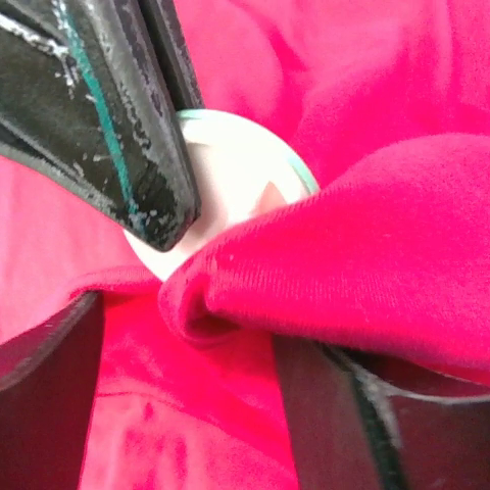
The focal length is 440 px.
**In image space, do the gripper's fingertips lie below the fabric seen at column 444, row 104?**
yes

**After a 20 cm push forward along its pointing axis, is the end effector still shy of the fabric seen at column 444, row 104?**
no

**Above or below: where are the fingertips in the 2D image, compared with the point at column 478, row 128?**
below

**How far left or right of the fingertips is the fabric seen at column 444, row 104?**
right by 12.7 cm

